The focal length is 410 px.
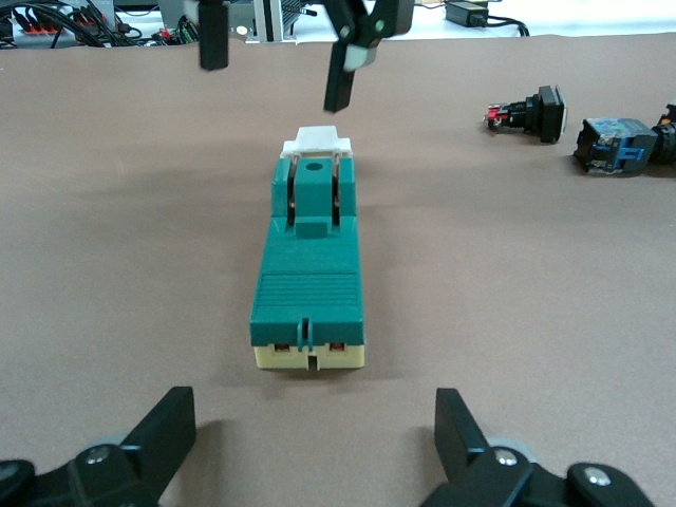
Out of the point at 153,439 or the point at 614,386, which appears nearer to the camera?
the point at 153,439

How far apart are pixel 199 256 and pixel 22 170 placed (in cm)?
19.6

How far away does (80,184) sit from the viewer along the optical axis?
11.57 inches

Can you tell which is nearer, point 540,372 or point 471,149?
point 540,372

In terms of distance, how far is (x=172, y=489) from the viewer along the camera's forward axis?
132 millimetres

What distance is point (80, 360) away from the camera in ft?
0.566

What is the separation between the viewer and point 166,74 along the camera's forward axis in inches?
20.34

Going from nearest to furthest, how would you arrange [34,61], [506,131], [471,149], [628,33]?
1. [471,149]
2. [506,131]
3. [34,61]
4. [628,33]

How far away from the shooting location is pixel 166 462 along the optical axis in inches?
5.04

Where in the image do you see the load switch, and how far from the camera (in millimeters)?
(308,281), 165 millimeters

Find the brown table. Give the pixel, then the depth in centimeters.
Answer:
(506, 275), 21.4 centimeters

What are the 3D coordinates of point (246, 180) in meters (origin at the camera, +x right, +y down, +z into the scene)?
(-0.069, -0.057, 0.297)

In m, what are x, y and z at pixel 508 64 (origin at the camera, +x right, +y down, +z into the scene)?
(0.223, -0.257, 0.541)

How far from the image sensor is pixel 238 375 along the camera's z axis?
16.7 cm

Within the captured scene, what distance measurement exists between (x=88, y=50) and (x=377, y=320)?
27.32 inches

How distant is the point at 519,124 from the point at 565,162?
62mm

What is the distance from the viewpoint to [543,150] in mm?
334

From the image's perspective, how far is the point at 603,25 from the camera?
2.488 ft

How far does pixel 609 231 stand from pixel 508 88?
285 millimetres
